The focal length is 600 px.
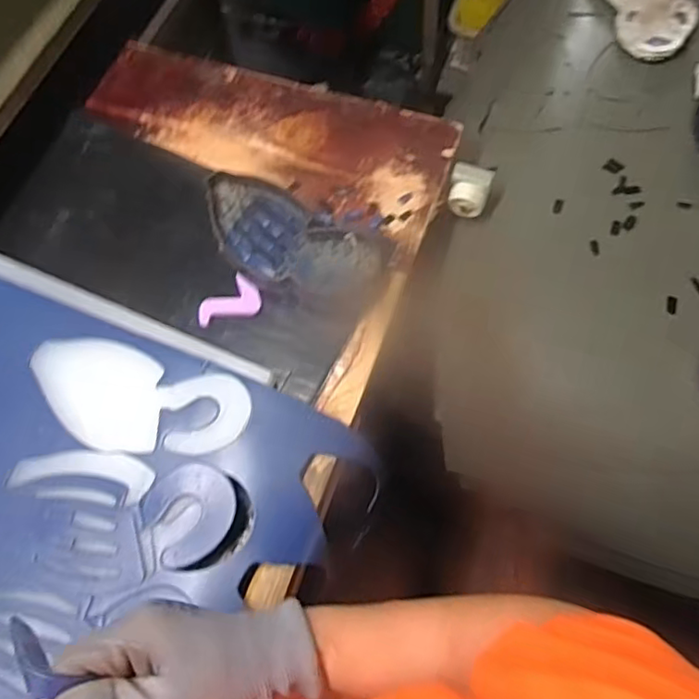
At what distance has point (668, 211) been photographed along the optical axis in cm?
74.2

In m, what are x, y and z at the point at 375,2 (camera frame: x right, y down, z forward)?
(0.077, -1.019, 1.756)

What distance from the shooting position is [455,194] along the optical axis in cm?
73.0

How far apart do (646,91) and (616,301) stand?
1.081 ft

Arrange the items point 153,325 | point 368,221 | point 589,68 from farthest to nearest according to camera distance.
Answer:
point 589,68
point 368,221
point 153,325

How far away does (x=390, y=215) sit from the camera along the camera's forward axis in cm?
68.8

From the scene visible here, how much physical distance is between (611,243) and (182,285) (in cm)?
51.1

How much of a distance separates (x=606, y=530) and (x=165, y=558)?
46.8cm

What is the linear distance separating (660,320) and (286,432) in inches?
17.80

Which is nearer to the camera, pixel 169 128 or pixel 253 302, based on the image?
pixel 253 302

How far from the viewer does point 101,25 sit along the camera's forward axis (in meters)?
0.757

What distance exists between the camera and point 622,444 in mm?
669

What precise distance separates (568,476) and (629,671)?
1.495 feet

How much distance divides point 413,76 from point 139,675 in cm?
194.1

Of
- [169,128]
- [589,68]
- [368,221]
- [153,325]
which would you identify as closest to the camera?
[153,325]

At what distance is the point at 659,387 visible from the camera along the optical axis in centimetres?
66.6

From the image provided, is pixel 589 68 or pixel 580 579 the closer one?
pixel 580 579

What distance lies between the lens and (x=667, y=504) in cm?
65.4

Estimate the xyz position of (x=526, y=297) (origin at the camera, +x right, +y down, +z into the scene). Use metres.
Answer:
(0.214, -0.063, 0.722)

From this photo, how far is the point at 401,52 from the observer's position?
1.885m

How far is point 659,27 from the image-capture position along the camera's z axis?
829 millimetres

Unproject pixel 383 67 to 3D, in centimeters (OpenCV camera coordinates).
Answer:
(10.8, -90.0, 191.3)

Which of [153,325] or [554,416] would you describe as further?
[554,416]
